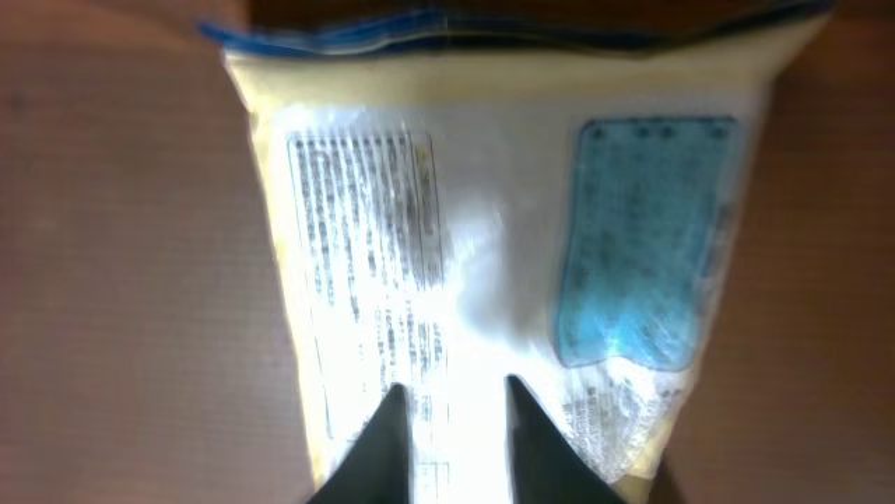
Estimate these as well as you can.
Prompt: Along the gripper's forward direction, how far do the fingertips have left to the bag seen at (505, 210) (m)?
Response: 0.061 m ahead.

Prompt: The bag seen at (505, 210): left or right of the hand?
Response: Right.

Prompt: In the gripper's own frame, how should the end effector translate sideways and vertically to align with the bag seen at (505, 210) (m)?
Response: Move the gripper 0.019 m right and 0.024 m up.

